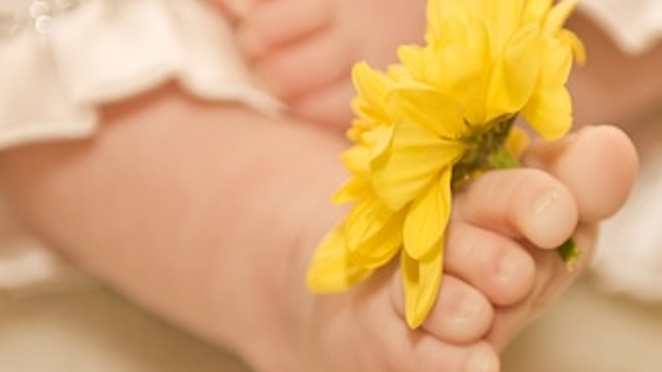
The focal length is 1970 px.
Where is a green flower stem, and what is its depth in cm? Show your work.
Position in the image: (502, 159)
Edge pixels: (475, 136), (574, 268)
Span in the image = √((574 - 475)² + (268 - 136)²) = 165 px
Real span ≈ 2.7 cm
Distance = focal length × real span / span in the image = 1970 × 2.7 / 165 = 32.2 cm
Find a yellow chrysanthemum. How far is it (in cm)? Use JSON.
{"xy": [445, 124], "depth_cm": 30.9}
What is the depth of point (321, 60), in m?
0.402
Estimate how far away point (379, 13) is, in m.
0.403
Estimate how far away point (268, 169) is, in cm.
38.6
